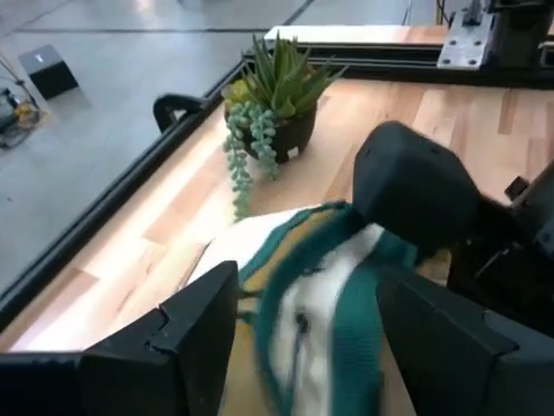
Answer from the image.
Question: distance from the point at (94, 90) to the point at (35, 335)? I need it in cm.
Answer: Best guess: 280.4 cm.

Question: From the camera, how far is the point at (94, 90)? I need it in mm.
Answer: Depth: 2701 mm.

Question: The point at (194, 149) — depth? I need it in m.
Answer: The depth is 0.468 m.

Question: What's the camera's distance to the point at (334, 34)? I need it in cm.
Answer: The point at (334, 34) sits about 62.2 cm away.

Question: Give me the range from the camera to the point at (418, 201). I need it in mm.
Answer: Depth: 131 mm.

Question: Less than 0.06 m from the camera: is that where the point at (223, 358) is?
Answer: No

